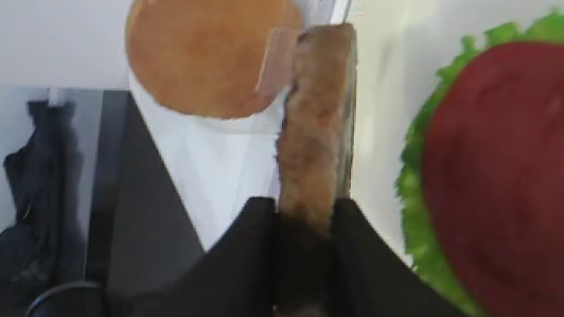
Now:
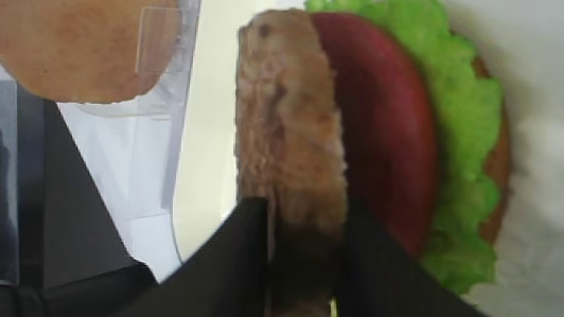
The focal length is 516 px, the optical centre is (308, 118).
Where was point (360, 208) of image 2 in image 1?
on the gripper
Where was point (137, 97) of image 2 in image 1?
[253, 114]
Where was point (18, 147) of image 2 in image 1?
[98, 153]
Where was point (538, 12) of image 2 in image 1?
out of view
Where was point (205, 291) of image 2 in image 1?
on the gripper
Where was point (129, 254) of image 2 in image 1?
hidden
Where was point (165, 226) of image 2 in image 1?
hidden
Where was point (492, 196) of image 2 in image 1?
out of view
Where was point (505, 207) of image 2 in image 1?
out of view
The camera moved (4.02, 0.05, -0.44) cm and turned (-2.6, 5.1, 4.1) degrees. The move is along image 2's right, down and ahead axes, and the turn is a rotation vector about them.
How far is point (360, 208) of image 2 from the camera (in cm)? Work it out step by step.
Match in image 1: it moves with the camera, so can't triangulate
Depth ≈ 11.1 cm
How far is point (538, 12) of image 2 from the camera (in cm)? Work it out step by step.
Match in image 1: out of view, so can't triangulate
Depth ≈ 13.1 cm
